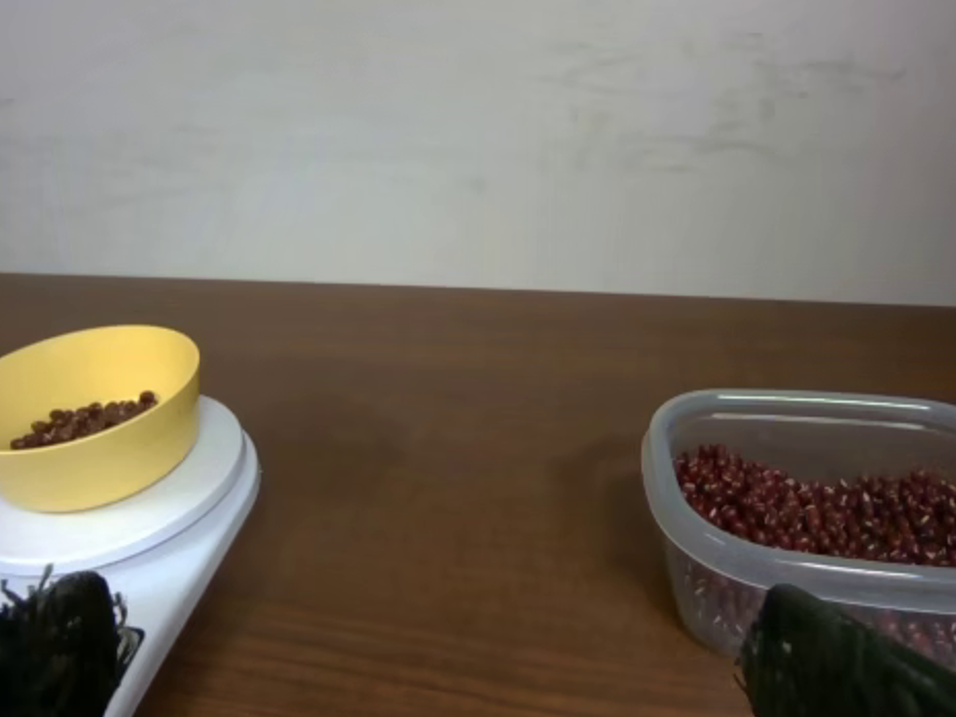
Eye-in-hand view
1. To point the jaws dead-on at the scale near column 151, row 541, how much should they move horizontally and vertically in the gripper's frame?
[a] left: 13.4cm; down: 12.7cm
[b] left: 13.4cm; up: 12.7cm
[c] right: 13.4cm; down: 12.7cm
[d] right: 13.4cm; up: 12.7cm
[a] left: 13.4cm; down: 12.7cm
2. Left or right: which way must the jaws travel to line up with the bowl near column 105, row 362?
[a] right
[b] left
[b] left
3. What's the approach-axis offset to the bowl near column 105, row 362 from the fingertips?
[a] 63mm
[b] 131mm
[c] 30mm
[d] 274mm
[d] 274mm
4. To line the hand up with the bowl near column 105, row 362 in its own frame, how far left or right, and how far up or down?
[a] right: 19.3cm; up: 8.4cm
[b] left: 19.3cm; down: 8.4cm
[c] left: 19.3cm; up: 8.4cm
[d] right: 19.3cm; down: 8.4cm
[b] left: 19.3cm; down: 8.4cm
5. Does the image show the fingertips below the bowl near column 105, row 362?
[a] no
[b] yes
[b] yes
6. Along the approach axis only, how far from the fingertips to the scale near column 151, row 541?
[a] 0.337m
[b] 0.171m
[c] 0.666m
[b] 0.171m
